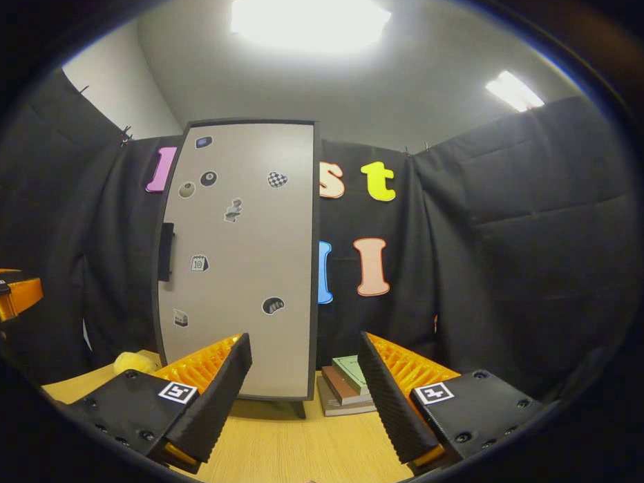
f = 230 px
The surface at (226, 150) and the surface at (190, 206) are 7.4 inches apart.
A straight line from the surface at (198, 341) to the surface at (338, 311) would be 29.5 inches long.
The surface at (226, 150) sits 19.0 inches from the camera.
